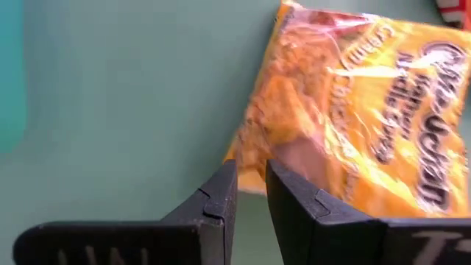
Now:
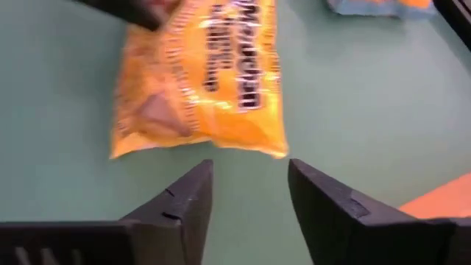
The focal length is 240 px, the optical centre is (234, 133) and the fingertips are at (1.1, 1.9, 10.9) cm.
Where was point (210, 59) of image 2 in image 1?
[388, 119]
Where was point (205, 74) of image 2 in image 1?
[375, 136]
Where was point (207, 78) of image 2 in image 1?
[378, 142]
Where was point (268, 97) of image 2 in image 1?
[457, 199]
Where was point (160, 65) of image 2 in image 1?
[319, 100]
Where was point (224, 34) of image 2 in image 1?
[413, 94]
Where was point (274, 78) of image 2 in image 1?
[461, 173]
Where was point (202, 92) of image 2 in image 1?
[368, 158]
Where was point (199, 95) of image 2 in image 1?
[363, 161]
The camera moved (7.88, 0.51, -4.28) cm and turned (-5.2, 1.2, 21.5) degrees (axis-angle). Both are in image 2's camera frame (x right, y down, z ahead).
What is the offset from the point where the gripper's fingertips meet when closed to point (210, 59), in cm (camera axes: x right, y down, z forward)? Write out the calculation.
In image 1: (388, 119)
Lens distortion: small
With the camera's turn undone = (388, 119) rotated by (5.2, -1.2, -21.5) degrees = (364, 43)
Parallax in x = 364 - 210 = 154 px
Pixels from centre = 364 - 234 = 130 px
Depth = (focal length * move right - pixels from centre * move ahead) / parallax = (240 * 7.88 - 130 * (-4.28)) / 154 = (1891.2 - (-556.4)) / 154 = 2447.6 / 154 = 15.9 cm
Right of the camera = (x - centre x) * depth / focal length = (210 - 234) * 15.9 / 240 = -1.6 cm
Down from the camera = (y - centre y) * depth / focal length = (59 - 133) * 15.9 / 240 = -4.9 cm
Offset = (right, down, depth) - fingertips = (-1.6, -4.9, 15.9) - (1.1, 1.9, 10.9) = (-2.7, -6.8, 5.0) cm
Between the fingers? no
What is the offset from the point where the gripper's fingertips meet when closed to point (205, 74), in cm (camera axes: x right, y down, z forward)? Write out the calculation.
In image 1: (375, 136)
Lens distortion: small
With the camera's turn undone = (375, 136) rotated by (5.2, -1.2, -21.5) degrees = (357, 64)
Parallax in x = 357 - 205 = 152 px
Pixels from centre = 357 - 234 = 123 px
Depth = (focal length * move right - pixels from centre * move ahead) / parallax = (240 * 7.88 - 123 * (-4.28)) / 152 = (1891.2 - (-526.44)) / 152 = 2417.64 / 152 = 15.9 cm
Right of the camera = (x - centre x) * depth / focal length = (205 - 234) * 15.9 / 240 = -1.9 cm
Down from the camera = (y - centre y) * depth / focal length = (74 - 133) * 15.9 / 240 = -3.9 cm
Offset = (right, down, depth) - fingertips = (-1.9, -3.9, 15.9) - (1.1, 1.9, 10.9) = (-3.0, -5.8, 5.0) cm
Between the fingers? no
